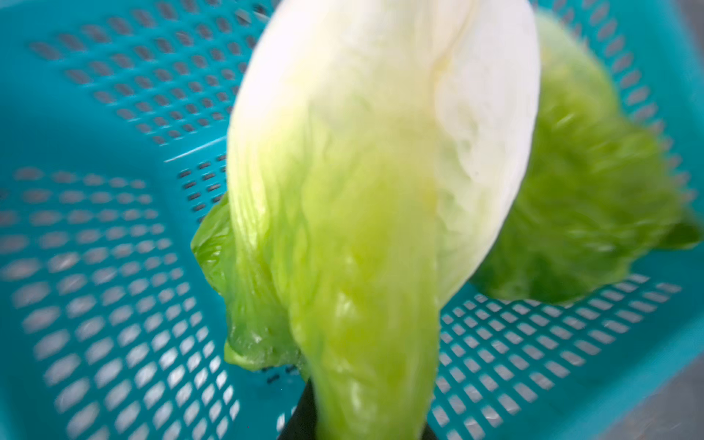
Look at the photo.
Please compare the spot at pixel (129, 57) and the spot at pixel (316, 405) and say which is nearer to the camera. spot at pixel (316, 405)
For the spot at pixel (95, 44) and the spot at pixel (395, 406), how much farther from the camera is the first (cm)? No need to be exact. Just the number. 6
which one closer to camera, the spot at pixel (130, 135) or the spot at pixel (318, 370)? spot at pixel (318, 370)
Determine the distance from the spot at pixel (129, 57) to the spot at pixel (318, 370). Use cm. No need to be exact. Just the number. 18
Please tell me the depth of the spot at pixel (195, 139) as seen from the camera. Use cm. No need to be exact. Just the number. 19
